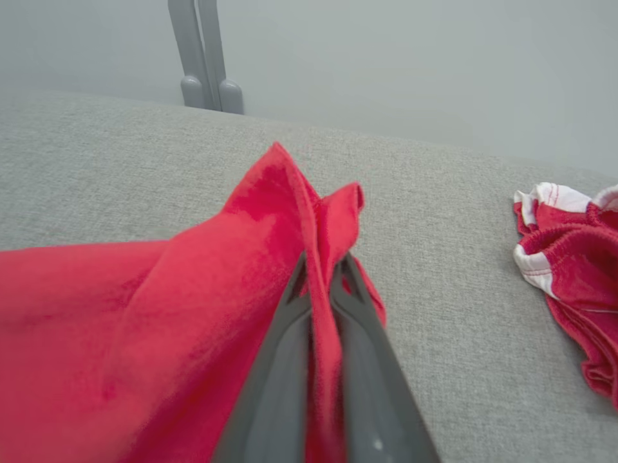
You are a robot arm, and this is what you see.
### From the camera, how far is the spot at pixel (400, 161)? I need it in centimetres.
26.3 cm.

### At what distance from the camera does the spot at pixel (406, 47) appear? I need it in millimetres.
479 mm.

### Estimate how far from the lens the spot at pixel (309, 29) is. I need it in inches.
18.9 in.

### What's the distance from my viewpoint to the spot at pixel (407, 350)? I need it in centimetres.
15.7 cm.

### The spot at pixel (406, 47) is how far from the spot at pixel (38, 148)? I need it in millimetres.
483 mm.

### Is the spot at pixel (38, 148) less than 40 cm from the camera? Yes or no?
Yes.

